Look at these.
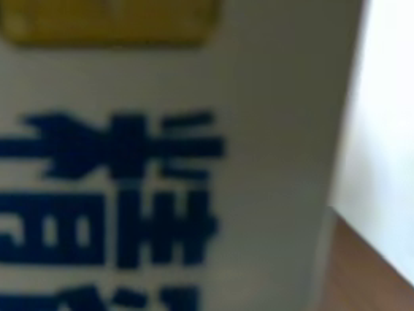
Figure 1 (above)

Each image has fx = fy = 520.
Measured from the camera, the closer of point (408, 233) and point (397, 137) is point (397, 137).
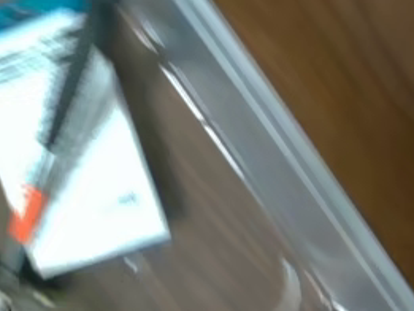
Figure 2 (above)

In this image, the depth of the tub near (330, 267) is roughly 32.1 centimetres.
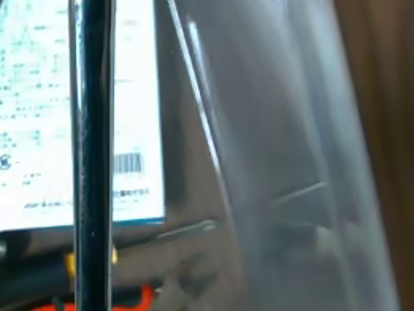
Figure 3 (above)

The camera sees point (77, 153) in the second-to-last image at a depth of 26.9 centimetres.
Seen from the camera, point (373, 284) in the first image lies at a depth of 49.6 centimetres.
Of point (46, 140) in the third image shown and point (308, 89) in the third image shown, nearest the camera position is point (46, 140) in the third image shown.
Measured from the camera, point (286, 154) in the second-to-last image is 31.8 centimetres away.
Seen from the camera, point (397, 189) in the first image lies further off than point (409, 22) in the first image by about 10.4 centimetres.
